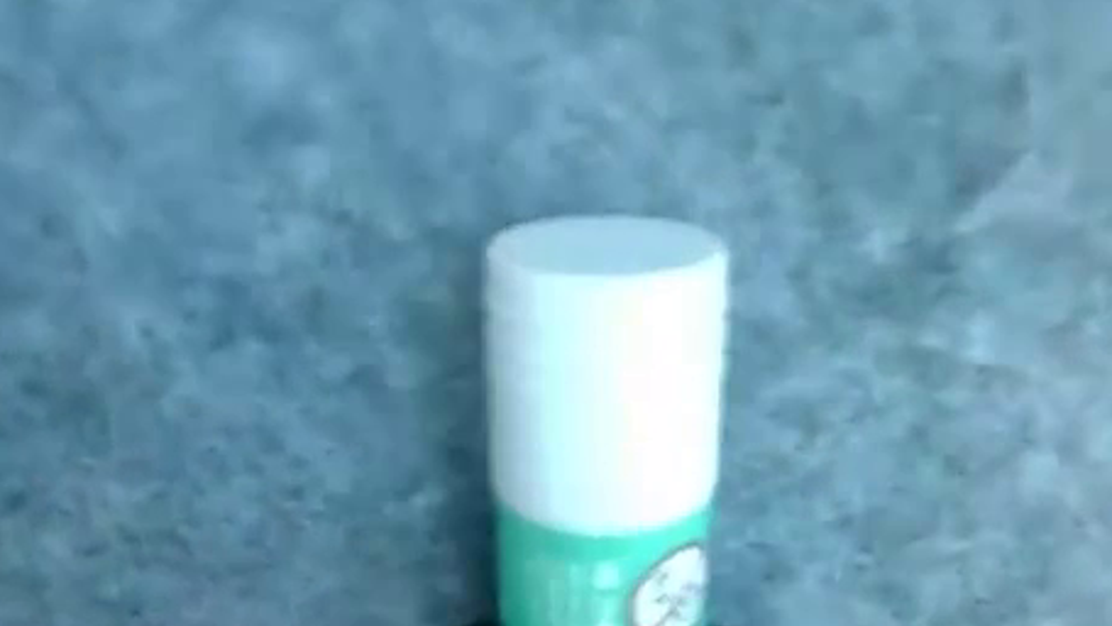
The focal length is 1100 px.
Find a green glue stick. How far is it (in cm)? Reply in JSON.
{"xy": [607, 309], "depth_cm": 8.6}
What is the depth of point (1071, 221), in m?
0.100
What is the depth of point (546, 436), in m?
0.093
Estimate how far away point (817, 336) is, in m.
0.105
